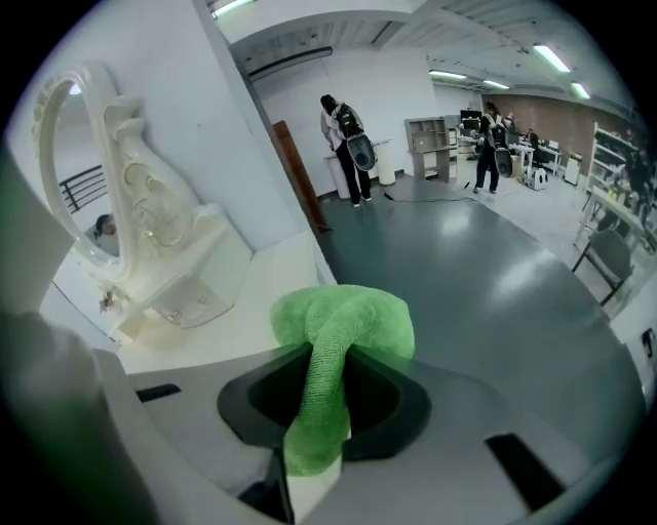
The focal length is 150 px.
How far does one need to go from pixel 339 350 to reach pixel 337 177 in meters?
2.59

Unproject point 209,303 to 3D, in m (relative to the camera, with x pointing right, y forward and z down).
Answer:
(-0.166, 0.184, 0.049)

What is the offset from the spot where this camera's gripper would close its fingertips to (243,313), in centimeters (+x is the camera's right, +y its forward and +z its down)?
(-11.1, 8.9, 1.0)

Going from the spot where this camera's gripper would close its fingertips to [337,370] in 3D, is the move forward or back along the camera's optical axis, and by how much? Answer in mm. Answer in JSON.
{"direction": "back", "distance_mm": 19}

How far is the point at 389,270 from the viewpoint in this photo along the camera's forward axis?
1120 mm

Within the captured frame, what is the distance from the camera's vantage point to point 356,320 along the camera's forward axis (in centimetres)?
10.2

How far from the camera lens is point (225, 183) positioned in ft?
0.71

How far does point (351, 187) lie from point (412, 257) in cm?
134.7

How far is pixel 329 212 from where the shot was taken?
7.097 ft

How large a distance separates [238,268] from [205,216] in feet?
0.35

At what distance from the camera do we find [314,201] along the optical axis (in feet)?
5.61

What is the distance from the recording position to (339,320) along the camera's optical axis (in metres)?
0.10

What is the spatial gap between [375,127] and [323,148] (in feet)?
3.30

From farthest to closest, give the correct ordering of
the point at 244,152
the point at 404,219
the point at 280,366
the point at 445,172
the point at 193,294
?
1. the point at 445,172
2. the point at 404,219
3. the point at 244,152
4. the point at 193,294
5. the point at 280,366

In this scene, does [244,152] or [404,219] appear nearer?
[244,152]

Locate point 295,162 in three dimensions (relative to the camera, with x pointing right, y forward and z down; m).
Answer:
(-0.351, 1.419, -1.100)

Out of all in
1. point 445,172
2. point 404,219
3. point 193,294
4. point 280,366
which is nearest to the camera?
point 280,366

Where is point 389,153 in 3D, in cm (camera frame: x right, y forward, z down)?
(98.0, 208.0, -185.4)

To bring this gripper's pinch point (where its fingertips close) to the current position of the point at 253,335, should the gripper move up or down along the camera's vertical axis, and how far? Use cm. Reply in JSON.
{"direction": "down", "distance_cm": 2.7}

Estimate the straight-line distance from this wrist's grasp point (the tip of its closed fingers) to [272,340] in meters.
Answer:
0.07

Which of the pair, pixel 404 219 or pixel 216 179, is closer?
pixel 216 179

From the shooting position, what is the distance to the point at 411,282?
987 mm

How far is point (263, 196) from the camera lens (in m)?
0.25

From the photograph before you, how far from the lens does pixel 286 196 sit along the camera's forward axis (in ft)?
0.90

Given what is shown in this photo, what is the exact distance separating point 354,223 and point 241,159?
164.1 centimetres

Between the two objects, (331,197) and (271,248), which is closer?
(271,248)

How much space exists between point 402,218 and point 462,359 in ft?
4.59
